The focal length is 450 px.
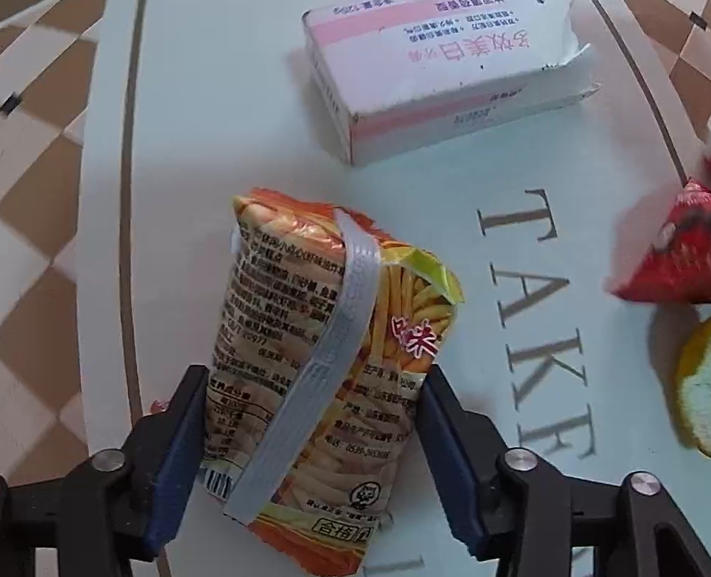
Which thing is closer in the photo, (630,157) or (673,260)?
(673,260)

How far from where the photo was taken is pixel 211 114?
0.492 feet

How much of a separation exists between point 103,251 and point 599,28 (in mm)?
232

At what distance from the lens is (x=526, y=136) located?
0.482ft

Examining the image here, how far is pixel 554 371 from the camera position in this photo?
0.433ft

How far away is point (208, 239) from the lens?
0.14m

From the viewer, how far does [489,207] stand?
0.14 m

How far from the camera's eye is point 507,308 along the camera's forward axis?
0.14 metres

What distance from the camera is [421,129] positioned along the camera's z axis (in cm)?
13.2

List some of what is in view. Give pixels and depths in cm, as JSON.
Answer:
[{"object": "orange snack packet", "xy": [330, 368], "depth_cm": 10.1}, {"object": "bench", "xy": [34, 171], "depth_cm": 14.7}]

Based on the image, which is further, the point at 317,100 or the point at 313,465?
the point at 317,100

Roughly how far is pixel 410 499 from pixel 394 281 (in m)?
0.07

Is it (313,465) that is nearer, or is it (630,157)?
(313,465)

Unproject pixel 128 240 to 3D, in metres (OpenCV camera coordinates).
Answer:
(-0.079, -0.016, 0.141)

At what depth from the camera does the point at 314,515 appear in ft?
0.35

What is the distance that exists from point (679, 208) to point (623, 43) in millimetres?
93

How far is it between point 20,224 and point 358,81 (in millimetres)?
144

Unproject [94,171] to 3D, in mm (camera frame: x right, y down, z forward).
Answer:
(-100, -44, 146)
